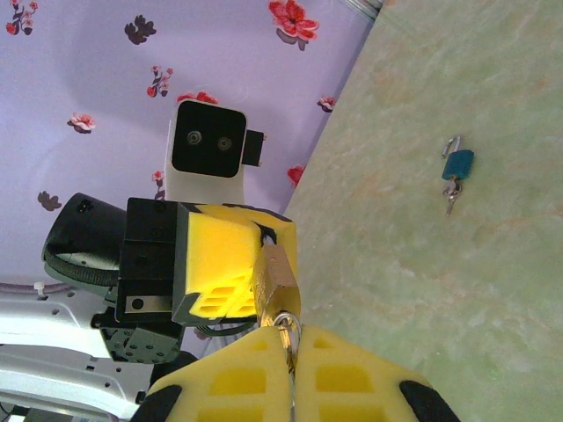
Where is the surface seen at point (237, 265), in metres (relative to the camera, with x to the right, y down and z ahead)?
(-0.018, 0.021, 0.132)

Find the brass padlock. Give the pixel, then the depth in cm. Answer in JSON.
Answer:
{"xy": [276, 280], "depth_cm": 10.8}

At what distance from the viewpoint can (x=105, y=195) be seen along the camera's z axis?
677mm

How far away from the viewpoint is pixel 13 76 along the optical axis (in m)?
0.610

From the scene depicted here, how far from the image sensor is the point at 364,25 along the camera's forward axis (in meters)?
0.777

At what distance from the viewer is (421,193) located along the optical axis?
1.142ft

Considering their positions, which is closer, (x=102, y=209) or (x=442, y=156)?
(x=102, y=209)

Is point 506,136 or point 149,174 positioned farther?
point 149,174

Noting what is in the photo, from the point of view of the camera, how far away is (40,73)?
0.619 m

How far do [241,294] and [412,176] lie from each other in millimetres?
286

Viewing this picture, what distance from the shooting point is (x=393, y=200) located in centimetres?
38.5

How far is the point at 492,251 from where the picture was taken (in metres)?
0.251

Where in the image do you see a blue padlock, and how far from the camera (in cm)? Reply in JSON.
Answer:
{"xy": [456, 164], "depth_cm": 30.7}

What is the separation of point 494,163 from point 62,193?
71.0cm

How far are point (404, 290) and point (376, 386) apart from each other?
0.270 m

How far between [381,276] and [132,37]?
2.084ft

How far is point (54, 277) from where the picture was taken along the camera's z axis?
260 millimetres

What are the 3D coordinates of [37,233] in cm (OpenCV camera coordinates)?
(-47.4, 4.2, 65.2)

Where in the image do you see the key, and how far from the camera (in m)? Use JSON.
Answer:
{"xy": [287, 329], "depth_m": 0.090}

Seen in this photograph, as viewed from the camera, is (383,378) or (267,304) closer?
(383,378)
